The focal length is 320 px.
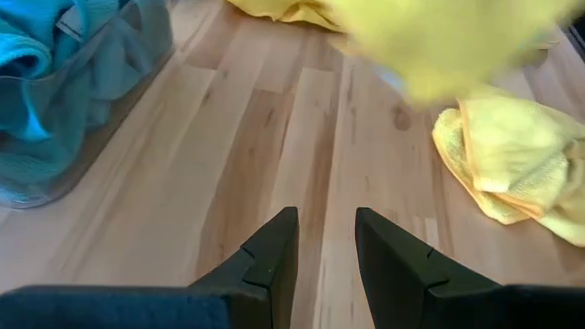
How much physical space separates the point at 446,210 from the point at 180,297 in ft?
0.863

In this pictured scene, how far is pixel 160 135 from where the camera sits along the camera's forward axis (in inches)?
11.23

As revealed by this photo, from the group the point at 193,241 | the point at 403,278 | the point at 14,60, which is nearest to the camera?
the point at 403,278

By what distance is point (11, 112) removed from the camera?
0.186m

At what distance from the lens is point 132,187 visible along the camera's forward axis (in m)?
0.251

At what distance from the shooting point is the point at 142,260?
218mm

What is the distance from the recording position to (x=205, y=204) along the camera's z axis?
0.809ft

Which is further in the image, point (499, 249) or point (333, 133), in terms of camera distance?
point (333, 133)

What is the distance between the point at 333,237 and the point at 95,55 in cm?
22.1

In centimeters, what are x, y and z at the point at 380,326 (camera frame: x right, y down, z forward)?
(2.3, 4.2, 8.2)

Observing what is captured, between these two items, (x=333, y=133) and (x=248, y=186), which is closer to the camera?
(x=248, y=186)

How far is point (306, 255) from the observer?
227 mm

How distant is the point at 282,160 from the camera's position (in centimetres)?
27.8

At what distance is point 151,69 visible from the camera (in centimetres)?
32.3

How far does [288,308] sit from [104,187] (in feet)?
0.722

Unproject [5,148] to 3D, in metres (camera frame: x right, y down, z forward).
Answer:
(-0.170, -0.009, 0.195)

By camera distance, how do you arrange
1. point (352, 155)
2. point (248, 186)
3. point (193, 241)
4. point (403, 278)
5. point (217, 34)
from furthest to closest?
point (217, 34) > point (352, 155) > point (248, 186) > point (193, 241) > point (403, 278)

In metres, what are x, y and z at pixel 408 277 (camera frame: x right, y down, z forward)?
(0.023, 0.023, 0.064)

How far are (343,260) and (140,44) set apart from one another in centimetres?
25.3

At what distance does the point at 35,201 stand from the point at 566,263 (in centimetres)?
39.4

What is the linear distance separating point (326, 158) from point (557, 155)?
0.617 ft

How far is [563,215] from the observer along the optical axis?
0.814 ft

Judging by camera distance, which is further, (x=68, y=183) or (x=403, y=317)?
(x=68, y=183)
